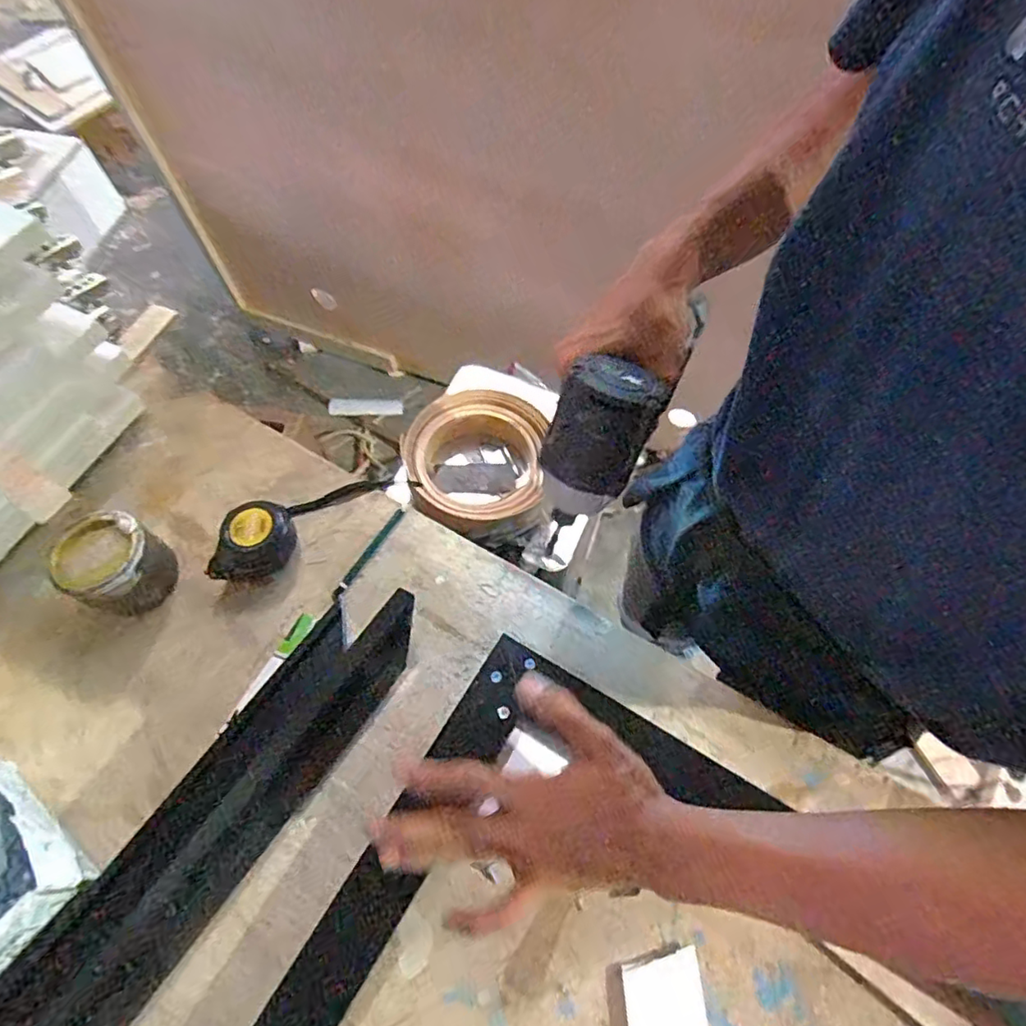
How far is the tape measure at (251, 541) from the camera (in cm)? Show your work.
Endpoints: (216, 543), (297, 543)
True size ≈ 6.9 cm
Size in the image = 297 − 216 = 81 px
Focal length ≈ 600 px
Depth = focal length × true size ÷ size in the image = 600 × 6.9 ÷ 81 = 51.1 cm
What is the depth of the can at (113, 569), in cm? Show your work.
Endpoints: (48, 564), (179, 564)
True size ≈ 10.8 cm
Size in the image = 179 − 48 = 131 px
Depth = focal length × true size ÷ size in the image = 600 × 10.8 ÷ 131 = 49.5 cm
